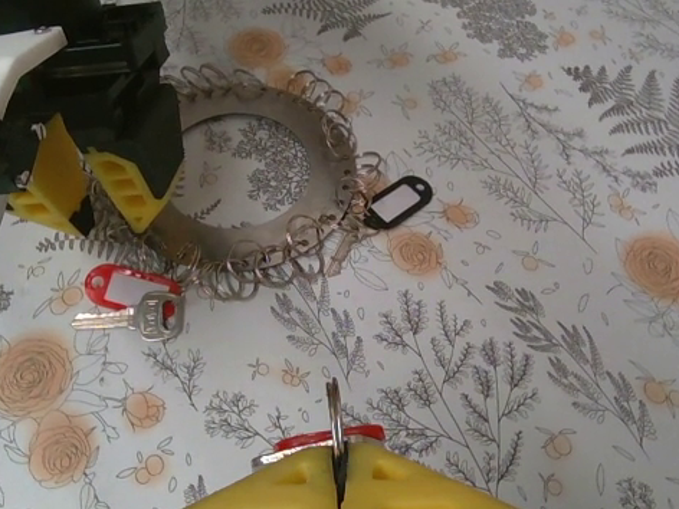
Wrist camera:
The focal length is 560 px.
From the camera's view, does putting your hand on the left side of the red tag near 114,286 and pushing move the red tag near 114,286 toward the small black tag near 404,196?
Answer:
yes
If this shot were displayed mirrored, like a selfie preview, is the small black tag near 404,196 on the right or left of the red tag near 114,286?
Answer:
left
